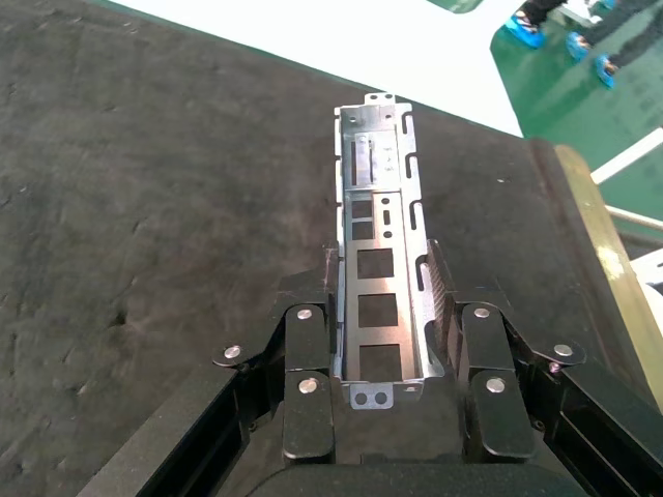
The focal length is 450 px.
the brass-coloured strip at column 616, row 280/the spot at column 391, row 433 farther from lens: the brass-coloured strip at column 616, row 280
Euclidean the spot at column 117, row 211–the brass-coloured strip at column 616, row 280: 33.1 cm
depth at the spot at column 39, row 255: 16.4 cm
the spot at column 594, row 441 camera range: 8.9 cm
the spot at column 248, row 258 observed depth: 20.0 cm
camera range to the spot at column 280, row 154: 23.4 cm
more remote of the spot at column 117, row 211 and the spot at column 484, row 356: the spot at column 117, row 211
